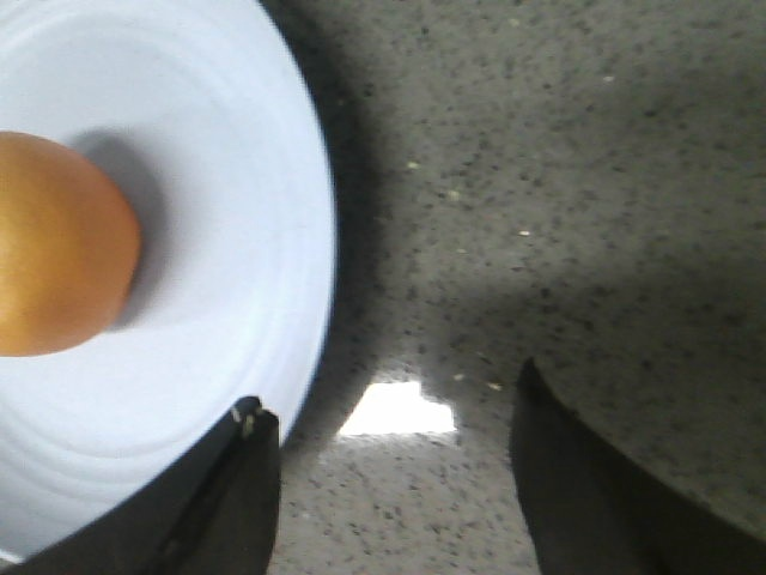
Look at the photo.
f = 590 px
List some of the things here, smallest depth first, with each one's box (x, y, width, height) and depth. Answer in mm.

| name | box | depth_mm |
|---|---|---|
| orange fruit | [0, 132, 140, 224] | 179 |
| white plate | [0, 0, 335, 559] | 214 |

